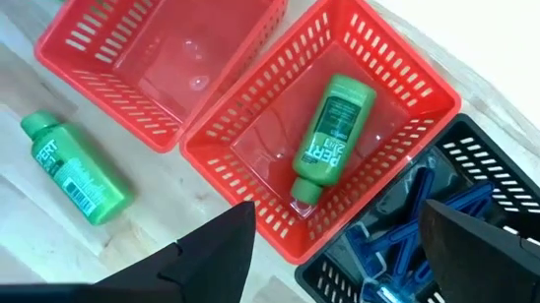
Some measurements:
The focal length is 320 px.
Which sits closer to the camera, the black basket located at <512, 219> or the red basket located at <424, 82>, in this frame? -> It's the red basket.
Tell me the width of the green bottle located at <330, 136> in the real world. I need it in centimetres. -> That'd be about 3.6 centimetres.
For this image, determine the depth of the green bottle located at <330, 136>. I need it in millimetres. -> 233 millimetres, roughly.
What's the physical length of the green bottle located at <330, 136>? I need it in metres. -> Maybe 0.100 metres.
